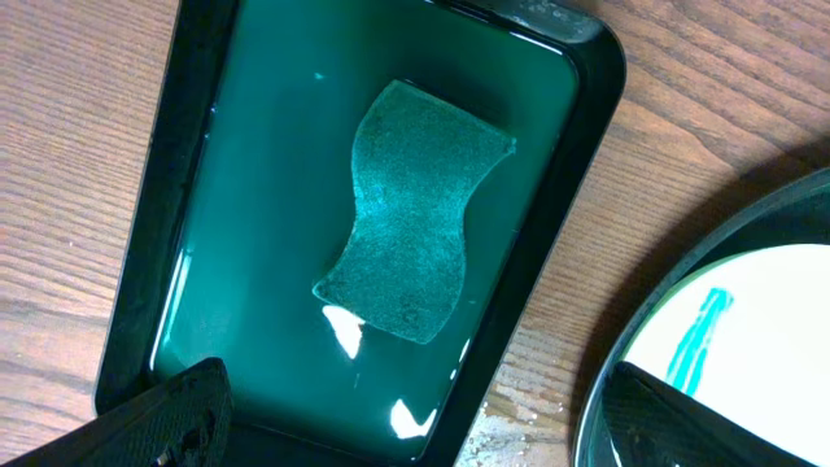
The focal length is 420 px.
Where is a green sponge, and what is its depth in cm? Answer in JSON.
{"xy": [428, 149], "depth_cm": 19.8}
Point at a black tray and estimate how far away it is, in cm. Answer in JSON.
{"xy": [568, 31], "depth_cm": 19.2}
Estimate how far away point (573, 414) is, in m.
0.265
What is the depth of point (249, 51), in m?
0.211
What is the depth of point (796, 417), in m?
0.259
